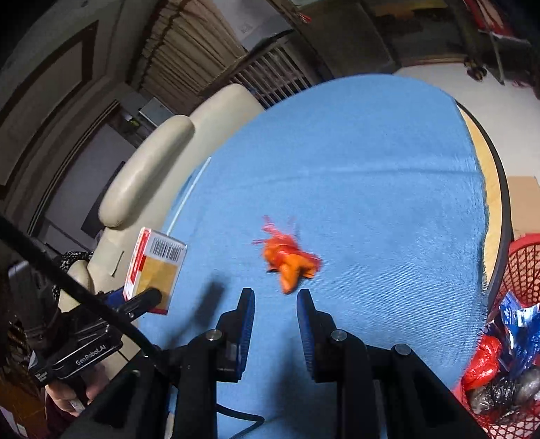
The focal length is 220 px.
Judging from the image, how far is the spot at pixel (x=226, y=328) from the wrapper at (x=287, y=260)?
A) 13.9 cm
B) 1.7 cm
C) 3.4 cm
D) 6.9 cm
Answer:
A) 13.9 cm
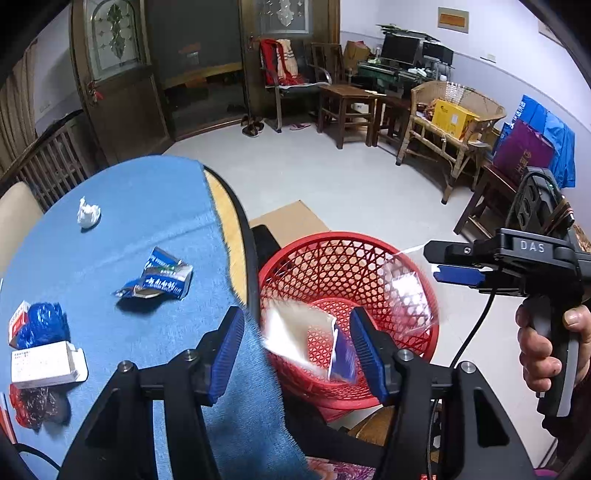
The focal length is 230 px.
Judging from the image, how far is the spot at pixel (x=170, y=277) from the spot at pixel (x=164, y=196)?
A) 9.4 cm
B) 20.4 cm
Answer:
B) 20.4 cm
